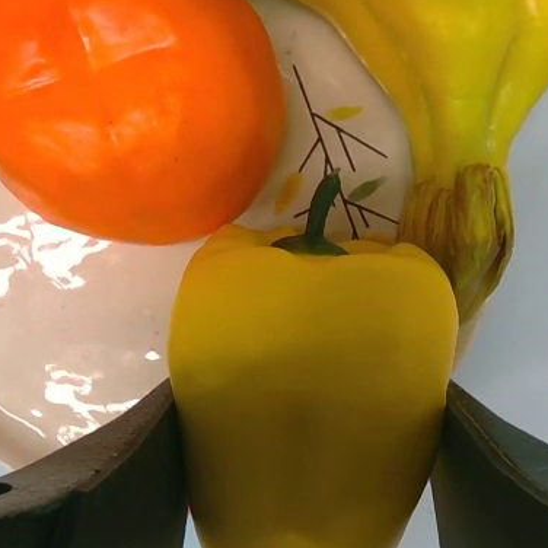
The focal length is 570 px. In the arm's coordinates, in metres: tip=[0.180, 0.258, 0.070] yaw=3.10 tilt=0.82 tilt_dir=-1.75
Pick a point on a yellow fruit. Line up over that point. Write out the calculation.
Yellow fruit: at (311, 376)
Spot straight below the gripper: (312, 386)
Gap right in the image ≈ -0.005 m
Gap up in the image ≈ 0.009 m
Image right, in the arm's axes = (cos(yaw), sin(yaw)) = (cos(3.10), sin(3.10)) = (-0.999, 0.042)
Image up, in the arm's axes = (-sin(yaw), cos(yaw)) = (-0.042, -0.999)
Move = gap right × image right + gap up × image up = -0.005 × (-0.999, 0.042) + 0.009 × (-0.042, -0.999) = (0.005, -0.009) m
Target = tip + move = (0.180, 0.258) + (0.005, -0.009) = (0.185, 0.249) m
Distance to move = √(0.005² + (-0.009)²) = 0.010 m
Lined up before moving (within 0.02 m)? 0.010 < 0.02, so yes
